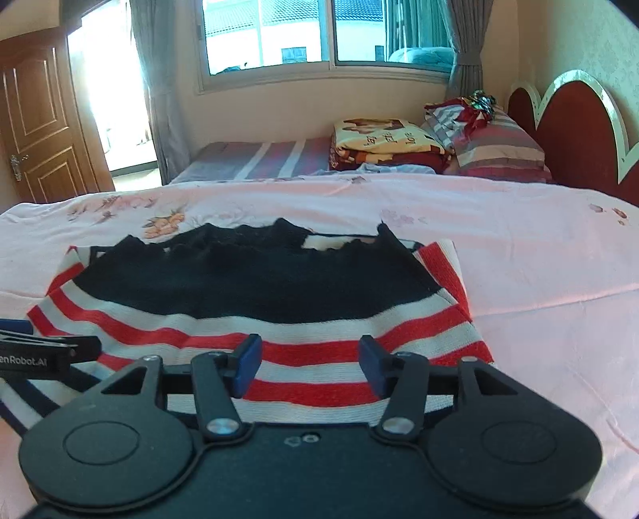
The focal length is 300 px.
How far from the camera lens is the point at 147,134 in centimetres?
300.5

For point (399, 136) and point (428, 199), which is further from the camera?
point (399, 136)

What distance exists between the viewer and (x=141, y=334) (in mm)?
204

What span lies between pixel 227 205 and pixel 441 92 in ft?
5.680

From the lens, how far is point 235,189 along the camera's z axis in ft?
1.386

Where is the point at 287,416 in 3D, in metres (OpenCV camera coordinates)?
(-0.015, 0.084, 0.157)

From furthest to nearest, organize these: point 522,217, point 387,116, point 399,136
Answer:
1. point 387,116
2. point 399,136
3. point 522,217

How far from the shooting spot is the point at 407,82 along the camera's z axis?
4.809 ft

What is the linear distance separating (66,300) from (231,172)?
1204mm

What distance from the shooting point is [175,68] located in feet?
4.722

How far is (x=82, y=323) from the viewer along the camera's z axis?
0.702 feet

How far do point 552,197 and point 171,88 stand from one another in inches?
79.14

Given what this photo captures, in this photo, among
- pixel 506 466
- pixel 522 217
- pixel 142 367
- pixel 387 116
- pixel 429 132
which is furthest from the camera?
pixel 387 116

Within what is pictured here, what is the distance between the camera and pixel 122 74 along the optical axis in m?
2.343

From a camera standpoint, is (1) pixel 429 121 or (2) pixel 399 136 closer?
(2) pixel 399 136

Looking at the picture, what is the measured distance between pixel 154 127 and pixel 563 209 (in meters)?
2.075

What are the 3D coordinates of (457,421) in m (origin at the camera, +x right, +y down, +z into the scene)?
(0.032, 0.033, 0.054)

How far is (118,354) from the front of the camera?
18.5 centimetres

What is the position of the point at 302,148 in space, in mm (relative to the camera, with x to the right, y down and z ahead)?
(-62, -669, 1531)

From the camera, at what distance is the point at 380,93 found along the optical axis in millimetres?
1517

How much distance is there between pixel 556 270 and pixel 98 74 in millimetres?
3956

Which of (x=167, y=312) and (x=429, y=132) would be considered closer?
(x=167, y=312)

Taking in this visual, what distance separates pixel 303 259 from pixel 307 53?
1.903 m
